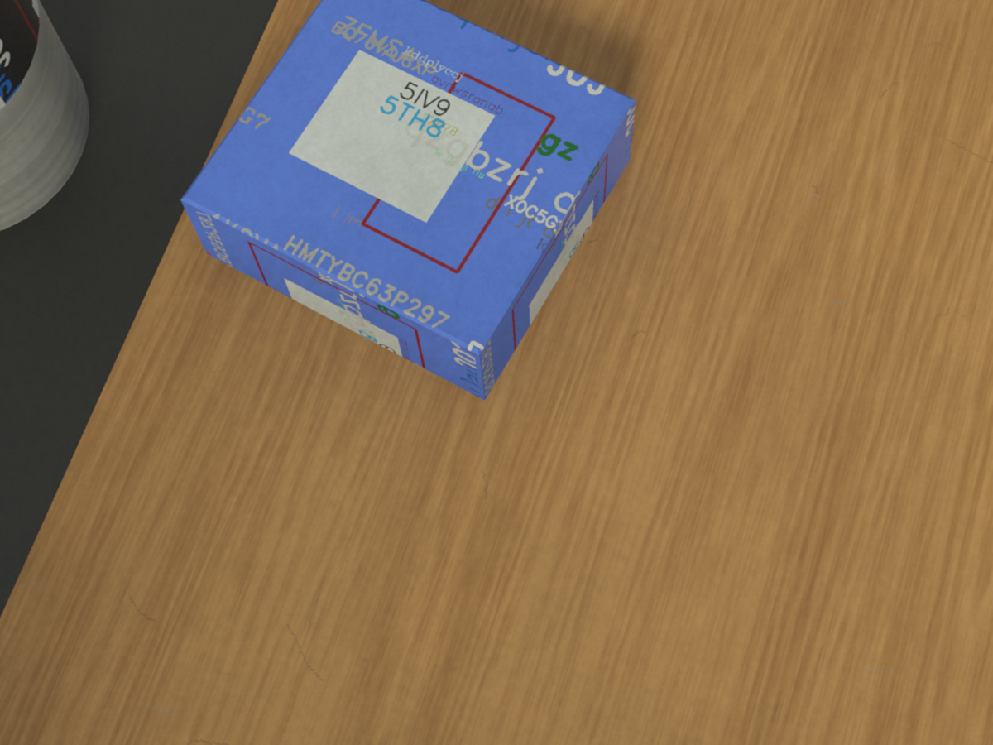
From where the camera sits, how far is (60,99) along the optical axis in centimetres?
36.2

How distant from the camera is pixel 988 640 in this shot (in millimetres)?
329

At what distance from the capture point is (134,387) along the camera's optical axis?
35.6 centimetres

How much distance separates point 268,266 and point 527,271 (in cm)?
6.0

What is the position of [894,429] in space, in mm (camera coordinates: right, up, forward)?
(88, -12, 346)

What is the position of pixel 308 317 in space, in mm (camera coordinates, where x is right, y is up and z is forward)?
(-43, 13, 361)

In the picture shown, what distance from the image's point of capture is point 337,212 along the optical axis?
0.337m

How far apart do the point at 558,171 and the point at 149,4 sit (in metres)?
0.125

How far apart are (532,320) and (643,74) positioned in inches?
2.76

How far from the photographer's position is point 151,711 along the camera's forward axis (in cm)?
33.0

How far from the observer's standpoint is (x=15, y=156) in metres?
0.353

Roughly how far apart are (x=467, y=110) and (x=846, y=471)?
0.114 meters

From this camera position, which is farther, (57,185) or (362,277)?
(57,185)

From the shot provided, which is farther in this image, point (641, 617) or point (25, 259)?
point (25, 259)

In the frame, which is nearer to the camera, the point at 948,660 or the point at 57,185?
the point at 948,660

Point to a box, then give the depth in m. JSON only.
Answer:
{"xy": [414, 181], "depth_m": 0.339}

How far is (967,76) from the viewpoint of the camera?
0.377 meters

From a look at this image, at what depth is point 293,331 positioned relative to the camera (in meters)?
0.360
